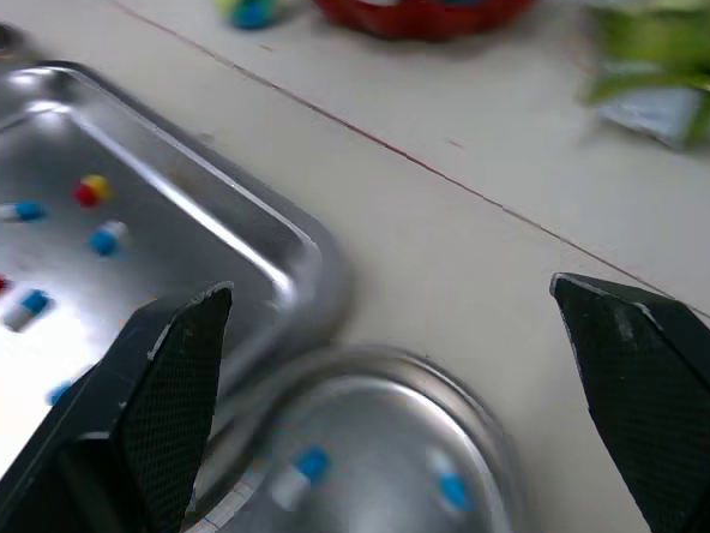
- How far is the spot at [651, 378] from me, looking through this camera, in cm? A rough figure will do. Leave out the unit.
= 7
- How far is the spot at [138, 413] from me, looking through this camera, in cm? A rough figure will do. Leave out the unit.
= 6
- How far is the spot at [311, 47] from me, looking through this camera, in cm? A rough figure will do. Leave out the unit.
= 38
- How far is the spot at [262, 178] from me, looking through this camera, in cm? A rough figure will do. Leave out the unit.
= 28
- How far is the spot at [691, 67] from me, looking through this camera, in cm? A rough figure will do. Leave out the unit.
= 24
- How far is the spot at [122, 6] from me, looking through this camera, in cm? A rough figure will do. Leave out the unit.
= 43
